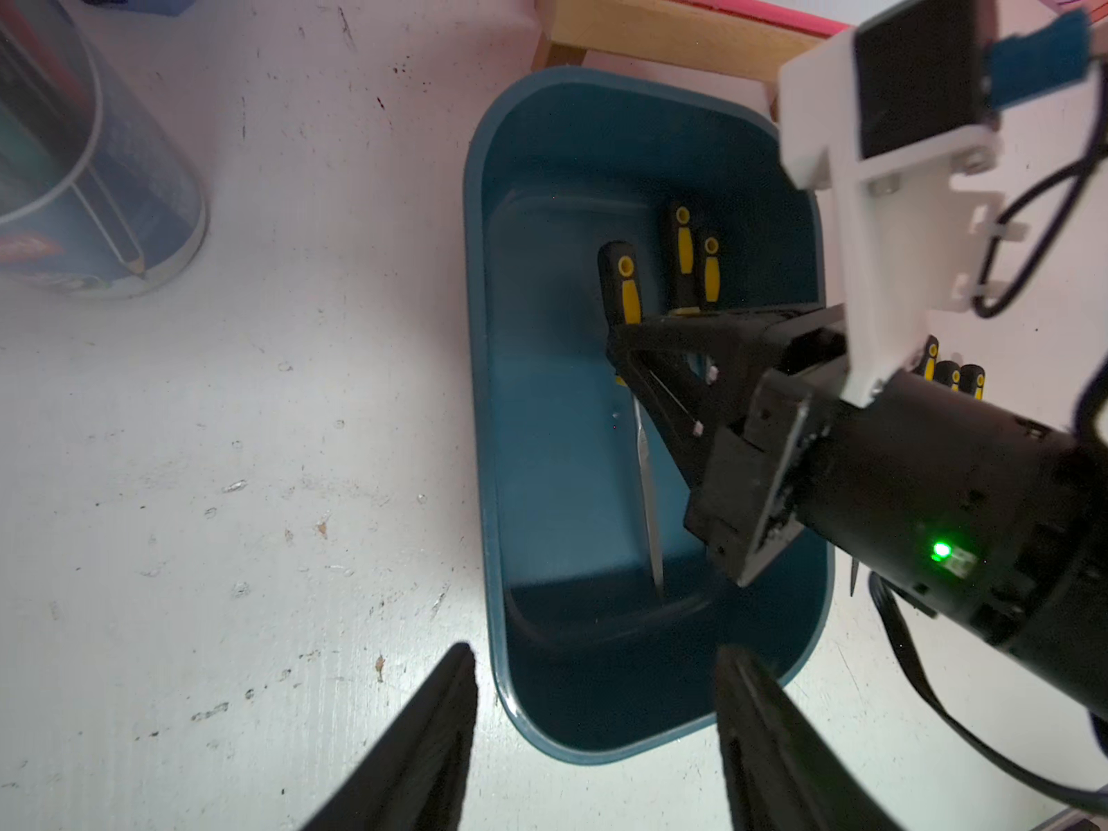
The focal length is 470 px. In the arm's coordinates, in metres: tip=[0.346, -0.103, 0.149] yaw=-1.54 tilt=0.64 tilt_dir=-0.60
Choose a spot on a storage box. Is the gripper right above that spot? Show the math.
Storage box: pixel (486, 402)
Where the gripper would land: (478, 533)
Error right in the picture ≈ -0.009 m
Error up in the picture ≈ 0.054 m
Picture right, in the arm's axes = (cos(yaw), sin(yaw)) = (cos(-1.54), sin(-1.54)) = (0.031, -1.000)
Picture up, in the arm's axes = (-sin(yaw), cos(yaw)) = (1.000, 0.031)
Move = error right × picture right + error up × picture up = -0.009 × (0.031, -1.000) + 0.054 × (1.000, 0.031) = (0.054, 0.011) m
New position = tip + move = (0.346, -0.103) + (0.054, 0.011) = (0.400, -0.092) m
Distance to move = √(0.054² + 0.011²) = 0.055 m
Lined up (within 0.02 m)? 0.055 ≥ 0.02, so no
